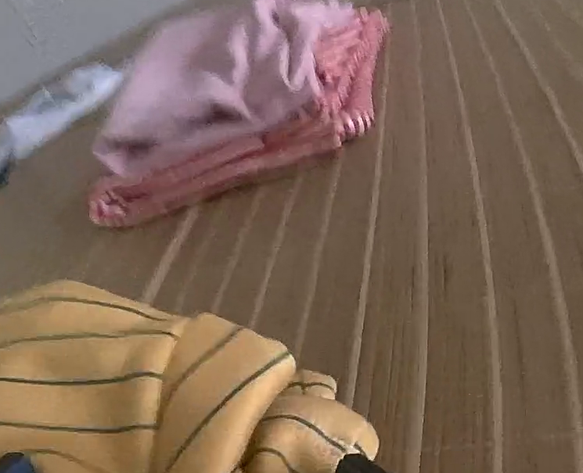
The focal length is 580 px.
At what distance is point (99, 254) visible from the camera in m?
0.421

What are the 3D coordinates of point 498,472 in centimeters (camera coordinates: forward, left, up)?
(16.6, -6.8, -7.1)

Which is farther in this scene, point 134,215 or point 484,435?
point 134,215

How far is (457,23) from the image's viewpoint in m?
0.495

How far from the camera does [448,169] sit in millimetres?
311

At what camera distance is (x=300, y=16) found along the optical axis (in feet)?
1.322

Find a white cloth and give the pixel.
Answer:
[30, 125]

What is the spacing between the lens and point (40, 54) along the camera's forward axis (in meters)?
1.801

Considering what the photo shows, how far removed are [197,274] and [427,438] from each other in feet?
0.607

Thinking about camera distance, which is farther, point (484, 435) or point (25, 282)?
point (25, 282)

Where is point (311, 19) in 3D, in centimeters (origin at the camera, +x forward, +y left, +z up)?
(40.2, -1.9, 15.6)

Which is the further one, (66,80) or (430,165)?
(66,80)

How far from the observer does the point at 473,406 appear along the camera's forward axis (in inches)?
7.45

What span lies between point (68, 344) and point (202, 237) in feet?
0.706

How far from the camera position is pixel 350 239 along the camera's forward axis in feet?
0.972

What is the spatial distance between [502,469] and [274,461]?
3.27 inches

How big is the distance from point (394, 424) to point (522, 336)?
5.8 cm

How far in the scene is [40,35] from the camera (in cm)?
175.8
